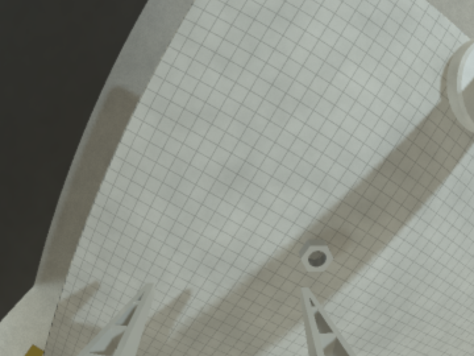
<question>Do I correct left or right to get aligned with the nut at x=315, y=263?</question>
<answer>Right.</answer>
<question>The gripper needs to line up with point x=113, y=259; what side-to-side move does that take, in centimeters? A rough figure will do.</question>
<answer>12 centimeters to the left.</answer>
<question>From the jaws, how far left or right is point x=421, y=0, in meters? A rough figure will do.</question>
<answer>0.16 meters to the right.</answer>
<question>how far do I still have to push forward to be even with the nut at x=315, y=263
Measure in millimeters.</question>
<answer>114 millimeters.</answer>
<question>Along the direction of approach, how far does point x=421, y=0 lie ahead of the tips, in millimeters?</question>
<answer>133 millimeters.</answer>
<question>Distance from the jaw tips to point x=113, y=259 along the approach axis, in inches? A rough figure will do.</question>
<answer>5 inches.</answer>
